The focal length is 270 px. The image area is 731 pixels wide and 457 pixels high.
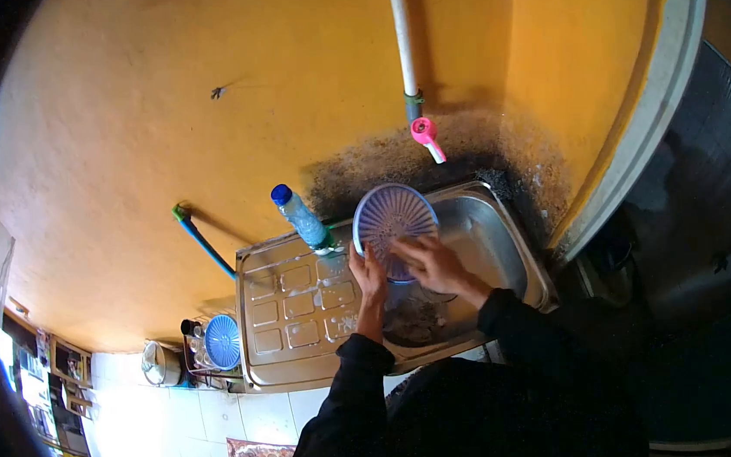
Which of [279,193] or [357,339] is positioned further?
[279,193]

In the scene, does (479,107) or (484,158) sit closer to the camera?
(479,107)

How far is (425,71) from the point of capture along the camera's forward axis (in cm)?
39.8

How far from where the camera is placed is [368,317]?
1.420 feet

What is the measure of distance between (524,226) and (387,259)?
332mm

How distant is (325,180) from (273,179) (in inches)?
4.53

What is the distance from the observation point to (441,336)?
1.880 ft

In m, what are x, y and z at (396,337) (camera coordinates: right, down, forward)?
(0.067, 0.251, 0.577)

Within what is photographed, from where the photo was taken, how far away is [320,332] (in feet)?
1.819

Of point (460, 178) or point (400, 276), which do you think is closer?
point (400, 276)

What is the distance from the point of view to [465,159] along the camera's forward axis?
606 millimetres

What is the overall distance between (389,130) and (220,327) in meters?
0.871

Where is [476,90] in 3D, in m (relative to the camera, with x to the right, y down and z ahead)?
(0.218, -0.278, 0.451)

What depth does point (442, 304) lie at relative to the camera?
620 millimetres

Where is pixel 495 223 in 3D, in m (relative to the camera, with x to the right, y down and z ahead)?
(0.328, -0.011, 0.620)

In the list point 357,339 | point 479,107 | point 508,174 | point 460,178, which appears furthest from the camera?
point 460,178

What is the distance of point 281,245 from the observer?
28.72 inches

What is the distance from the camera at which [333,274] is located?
620 millimetres

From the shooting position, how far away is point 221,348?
797 millimetres

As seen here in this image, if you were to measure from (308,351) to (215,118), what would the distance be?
50.3 cm

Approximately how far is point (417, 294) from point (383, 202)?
0.853ft

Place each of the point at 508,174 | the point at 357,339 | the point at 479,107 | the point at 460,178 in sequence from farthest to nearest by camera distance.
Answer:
the point at 460,178
the point at 508,174
the point at 479,107
the point at 357,339

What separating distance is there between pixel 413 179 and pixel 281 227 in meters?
0.360
